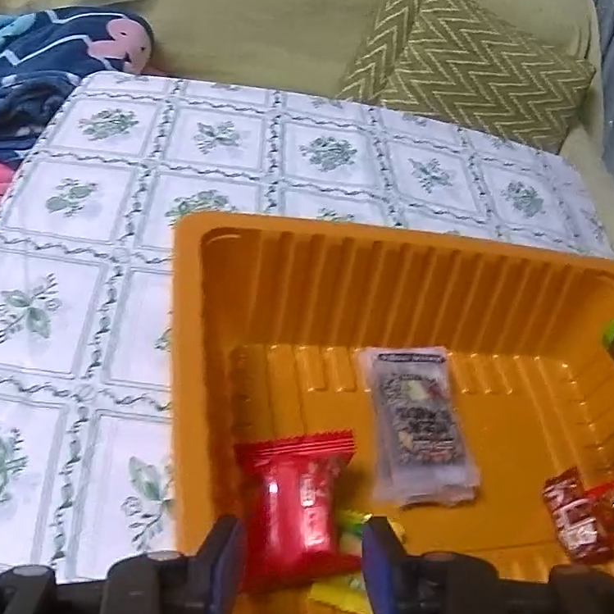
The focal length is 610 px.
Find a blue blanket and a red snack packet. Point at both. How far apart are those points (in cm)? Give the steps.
Blue blanket: pixel (34, 75), depth ≈ 70.8 cm
Red snack packet: pixel (302, 502), depth ≈ 23.6 cm
Offset in the image plane ≈ 59.9 cm
Depth offset = 70.8 - 23.6 = 47.2 cm
Straight-line distance = √(offset in the image plane² + depth offset²) = √(59.9² + 47.2²) = 76.3 cm
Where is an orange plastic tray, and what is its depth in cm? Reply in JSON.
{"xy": [403, 264], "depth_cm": 31.0}
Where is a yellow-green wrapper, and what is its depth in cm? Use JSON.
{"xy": [345, 584], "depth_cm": 24.2}
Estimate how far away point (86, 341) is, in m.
0.30
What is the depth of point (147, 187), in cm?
38.7
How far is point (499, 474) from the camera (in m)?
0.31
